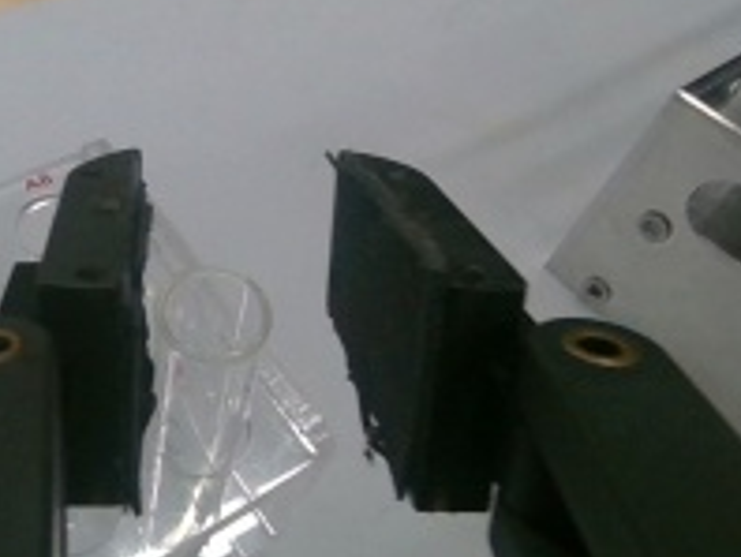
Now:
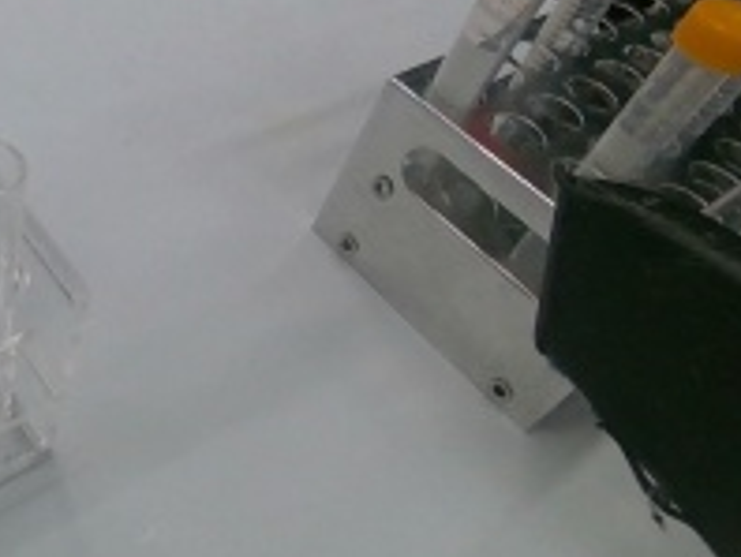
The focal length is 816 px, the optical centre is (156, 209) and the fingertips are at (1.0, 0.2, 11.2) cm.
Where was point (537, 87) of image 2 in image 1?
out of view
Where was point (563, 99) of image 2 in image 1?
out of view
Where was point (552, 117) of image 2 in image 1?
out of view
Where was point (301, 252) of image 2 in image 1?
[535, 298]
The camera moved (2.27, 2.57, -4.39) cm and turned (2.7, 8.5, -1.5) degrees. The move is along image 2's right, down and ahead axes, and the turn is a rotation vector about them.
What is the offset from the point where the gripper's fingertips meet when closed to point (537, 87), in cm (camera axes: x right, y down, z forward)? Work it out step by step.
Same point in image 1: out of view, so can't triangulate
Depth by eye ≈ 26.9 cm
Right of the camera = (x - centre x) · depth / focal length = (537 - 156) · 26.9 / 816 = 12.6 cm
Down from the camera = (y - centre y) · depth / focal length = (87 - 209) · 26.9 / 816 = -4.0 cm
From the fingertips = (right, down, depth) - fingertips = (12.6, -4.0, 26.9) - (1.0, 0.2, 11.2) = (11.6, -4.2, 15.7) cm
Would closing now pinch that exact spot? no
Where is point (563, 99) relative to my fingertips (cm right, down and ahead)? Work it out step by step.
Same point in image 1: out of view, so can't triangulate
Depth by eye ≈ 26.9 cm
Right of the camera = (x - centre x) · depth / focal length = (563 - 156) · 26.9 / 816 = 13.4 cm
Down from the camera = (y - centre y) · depth / focal length = (99 - 209) · 26.9 / 816 = -3.6 cm
From the fingertips = (right, down, depth) - fingertips = (13.4, -3.6, 26.9) - (1.0, 0.2, 11.2) = (12.4, -3.8, 15.7) cm
Would closing now pinch that exact spot? no
